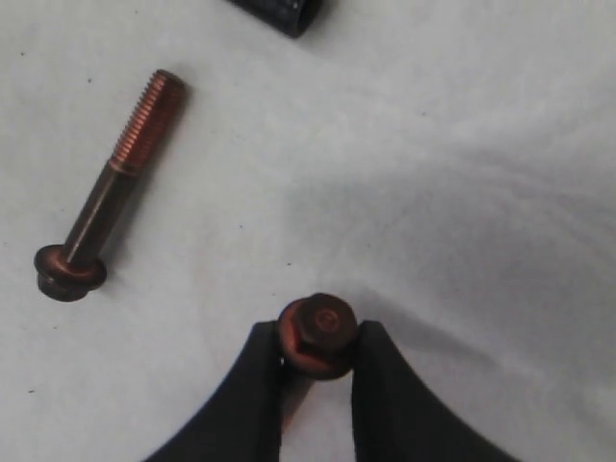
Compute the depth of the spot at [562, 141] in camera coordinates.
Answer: Around 4.5 inches.
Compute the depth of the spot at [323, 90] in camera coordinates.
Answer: Around 4.8 inches.
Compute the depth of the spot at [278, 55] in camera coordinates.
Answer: Around 4.8 inches.
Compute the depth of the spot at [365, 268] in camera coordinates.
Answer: Around 5.2 inches.
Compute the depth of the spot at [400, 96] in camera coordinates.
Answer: Around 4.7 inches.
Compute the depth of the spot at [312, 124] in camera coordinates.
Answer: Around 4.9 inches.
